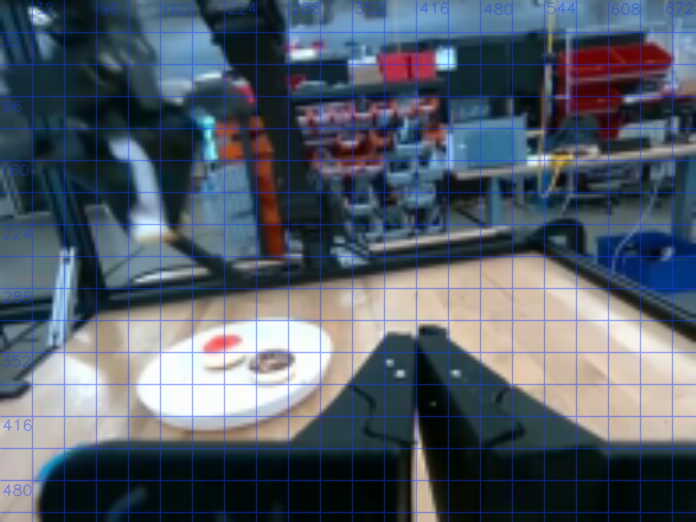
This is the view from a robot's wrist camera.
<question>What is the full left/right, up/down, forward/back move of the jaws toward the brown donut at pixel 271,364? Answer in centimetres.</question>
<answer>10.7 cm left; 20.6 cm down; 30.9 cm forward</answer>
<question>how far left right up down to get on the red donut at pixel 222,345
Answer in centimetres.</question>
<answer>16.9 cm left; 20.9 cm down</answer>
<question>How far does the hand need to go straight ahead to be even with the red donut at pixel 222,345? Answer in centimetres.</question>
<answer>35.0 cm</answer>
